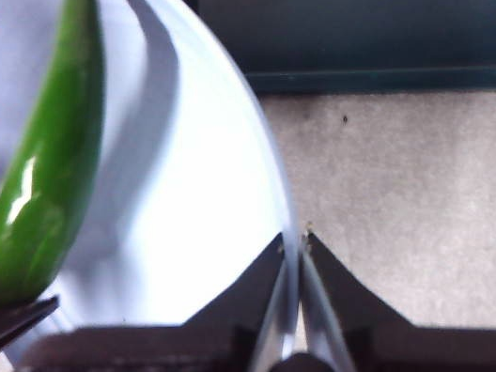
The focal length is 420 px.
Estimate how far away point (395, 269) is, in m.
0.23
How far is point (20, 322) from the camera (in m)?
0.15
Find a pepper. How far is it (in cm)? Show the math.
Pixel: (44, 192)
Opposite edges: (6, 305), (99, 26)
Size in pixels = sqrt((99 - 6)^2 + (305 - 26)^2) = 294 px
True size: about 10.1 cm
Depth = focal length * true size / size in pixels = 420 * 10.1 / 294 = 14.4 cm
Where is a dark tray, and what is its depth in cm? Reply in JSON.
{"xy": [321, 15], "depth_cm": 24.0}
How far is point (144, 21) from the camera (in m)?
0.14
